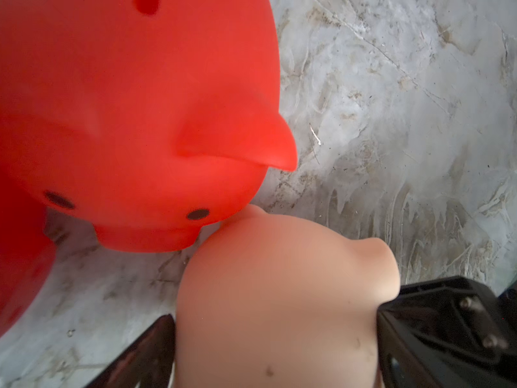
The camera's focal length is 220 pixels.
tool tip to the red piggy bank at [126, 117]: 89 mm
